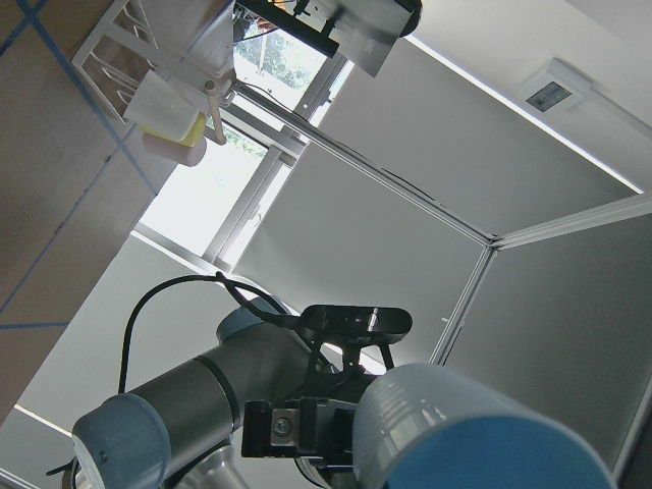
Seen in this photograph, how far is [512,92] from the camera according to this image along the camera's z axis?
9.035ft

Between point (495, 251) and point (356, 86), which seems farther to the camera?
point (356, 86)

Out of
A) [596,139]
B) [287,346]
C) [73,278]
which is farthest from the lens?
[596,139]

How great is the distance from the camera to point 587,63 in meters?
2.264

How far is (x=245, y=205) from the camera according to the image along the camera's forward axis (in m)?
2.686

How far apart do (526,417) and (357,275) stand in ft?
7.852

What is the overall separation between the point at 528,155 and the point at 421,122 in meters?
0.675

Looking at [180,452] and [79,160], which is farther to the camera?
[79,160]

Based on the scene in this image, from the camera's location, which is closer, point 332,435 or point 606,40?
point 332,435

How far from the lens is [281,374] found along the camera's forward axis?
17.86 inches

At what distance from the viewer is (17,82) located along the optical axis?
0.549 meters

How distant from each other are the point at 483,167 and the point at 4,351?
251.0 centimetres

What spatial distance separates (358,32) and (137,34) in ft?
1.859

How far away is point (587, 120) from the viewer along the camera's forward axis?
2593 millimetres

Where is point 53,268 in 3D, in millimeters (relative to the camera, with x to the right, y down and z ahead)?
(-537, 42, 930)

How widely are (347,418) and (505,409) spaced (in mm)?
101

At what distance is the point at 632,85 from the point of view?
2244mm

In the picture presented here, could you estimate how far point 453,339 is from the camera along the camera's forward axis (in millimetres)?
1353

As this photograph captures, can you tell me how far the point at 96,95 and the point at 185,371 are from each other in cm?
50.5

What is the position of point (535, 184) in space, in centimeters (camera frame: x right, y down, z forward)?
(123.9, -37.0, 281.0)

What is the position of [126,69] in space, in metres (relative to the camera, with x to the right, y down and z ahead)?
(-0.321, -0.286, 0.762)

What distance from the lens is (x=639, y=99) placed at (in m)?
2.296

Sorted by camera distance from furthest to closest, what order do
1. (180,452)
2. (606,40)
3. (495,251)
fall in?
(606,40) > (495,251) > (180,452)
